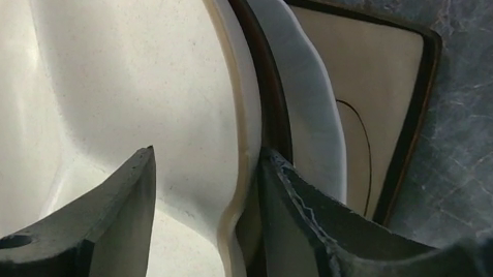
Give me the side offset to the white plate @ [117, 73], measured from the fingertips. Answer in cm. 3.6 cm to the left.
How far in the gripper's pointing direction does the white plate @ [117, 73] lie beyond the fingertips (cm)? 4.4 cm.
